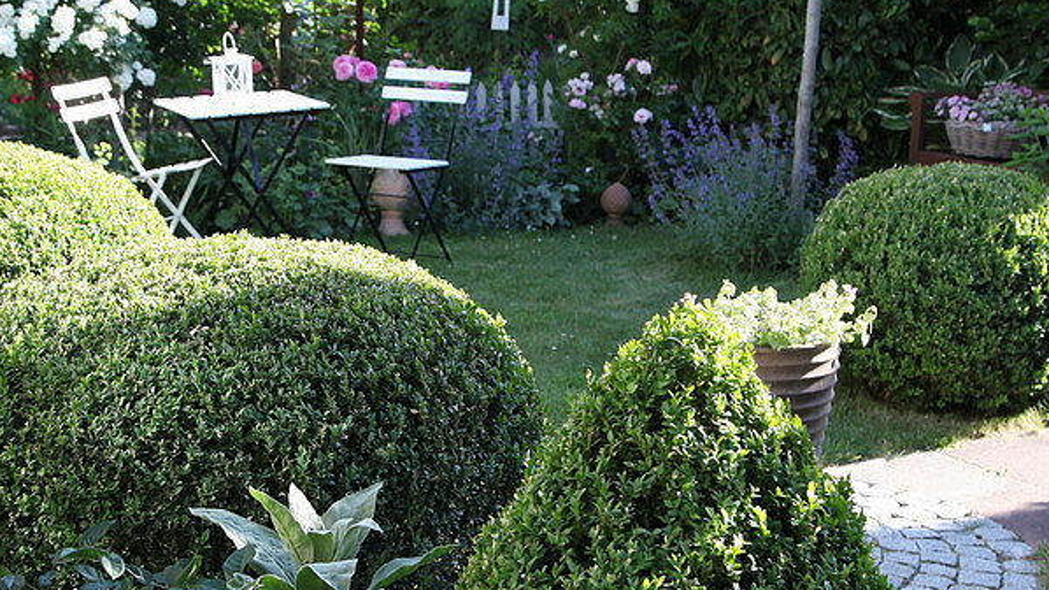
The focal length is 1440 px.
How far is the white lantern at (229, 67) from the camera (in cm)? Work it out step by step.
Edge pixels: (229, 30), (229, 95)
Physical size ≈ 36.9 cm
Size in pixels = 95 − 30 = 65 px
Depth = focal length × physical size / size in pixels = 1440 × 36.9 / 65 = 817.5 cm
